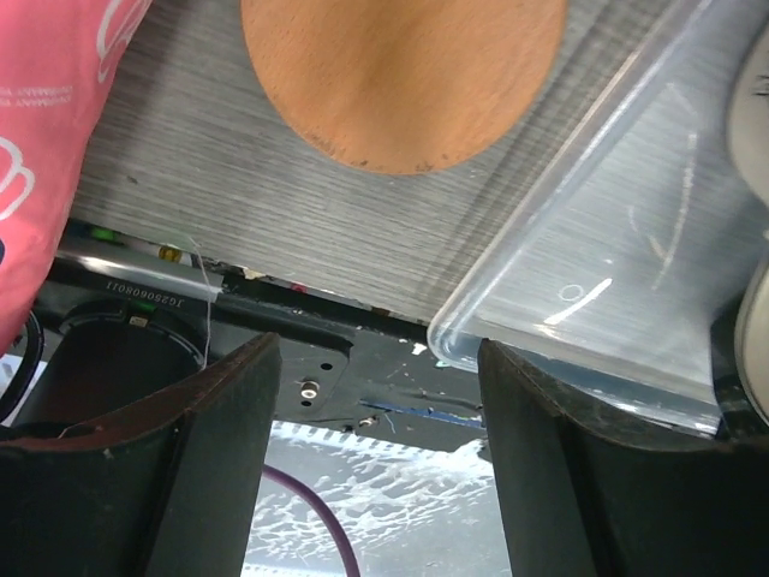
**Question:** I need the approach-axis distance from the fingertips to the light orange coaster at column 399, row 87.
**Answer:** Approx. 0.054 meters.

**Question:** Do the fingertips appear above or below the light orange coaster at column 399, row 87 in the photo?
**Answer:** In the photo, the fingertips are below the light orange coaster at column 399, row 87.

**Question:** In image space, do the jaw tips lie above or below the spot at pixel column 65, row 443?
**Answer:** In the image, the jaw tips are above the spot at pixel column 65, row 443.

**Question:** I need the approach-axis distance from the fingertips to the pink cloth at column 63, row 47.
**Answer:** Approx. 0.017 meters.

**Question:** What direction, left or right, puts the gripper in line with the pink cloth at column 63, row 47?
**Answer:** That's left.

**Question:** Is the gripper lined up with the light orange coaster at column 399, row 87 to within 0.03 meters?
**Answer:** no

